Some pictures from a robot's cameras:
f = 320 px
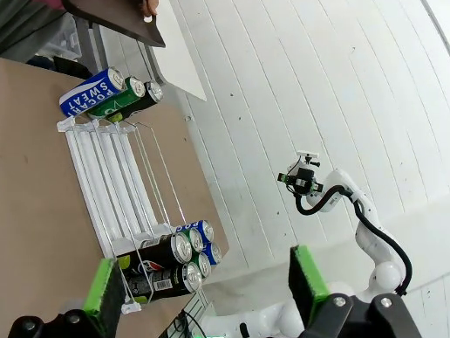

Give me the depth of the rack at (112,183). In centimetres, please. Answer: 63.3
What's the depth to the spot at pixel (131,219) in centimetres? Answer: 65.1
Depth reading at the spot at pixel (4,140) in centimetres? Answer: 40.0
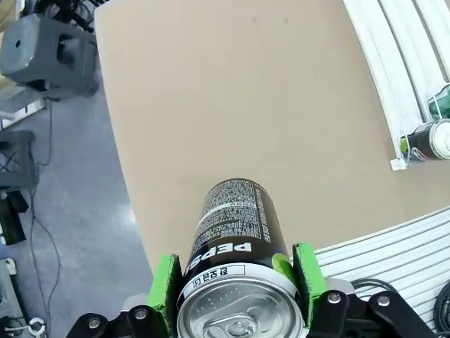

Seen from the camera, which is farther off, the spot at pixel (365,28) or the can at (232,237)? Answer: spot at pixel (365,28)
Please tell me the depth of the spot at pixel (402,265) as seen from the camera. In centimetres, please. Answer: 63.7
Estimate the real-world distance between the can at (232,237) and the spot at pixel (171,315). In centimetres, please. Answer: 4.5
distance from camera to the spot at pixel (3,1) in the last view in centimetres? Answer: 149.2
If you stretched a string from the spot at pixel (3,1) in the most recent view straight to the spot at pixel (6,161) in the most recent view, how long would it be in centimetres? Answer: 102.6
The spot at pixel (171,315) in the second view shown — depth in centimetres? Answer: 11.9
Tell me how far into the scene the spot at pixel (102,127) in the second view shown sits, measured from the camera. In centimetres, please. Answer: 158.3
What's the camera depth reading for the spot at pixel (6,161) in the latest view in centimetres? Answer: 172.9
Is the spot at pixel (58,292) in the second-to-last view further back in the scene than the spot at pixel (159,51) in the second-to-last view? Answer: Nope.
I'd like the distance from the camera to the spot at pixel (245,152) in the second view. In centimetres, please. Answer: 55.3
